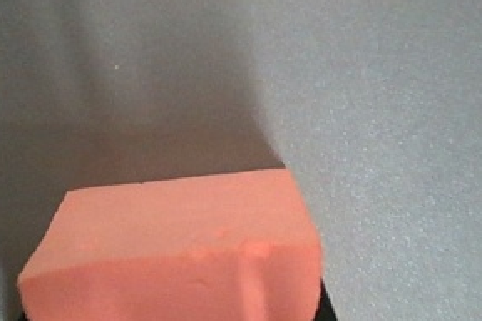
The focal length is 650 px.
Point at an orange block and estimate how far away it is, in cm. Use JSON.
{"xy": [173, 290], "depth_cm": 12.5}
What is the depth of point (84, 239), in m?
0.137
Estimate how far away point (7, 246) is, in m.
0.184
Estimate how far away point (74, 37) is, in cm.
17.9
